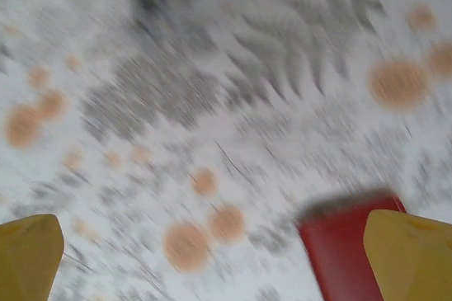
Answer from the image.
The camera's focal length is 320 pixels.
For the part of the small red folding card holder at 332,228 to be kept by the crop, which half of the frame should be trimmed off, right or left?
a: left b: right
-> a
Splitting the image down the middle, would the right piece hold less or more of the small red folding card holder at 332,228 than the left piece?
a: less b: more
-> b
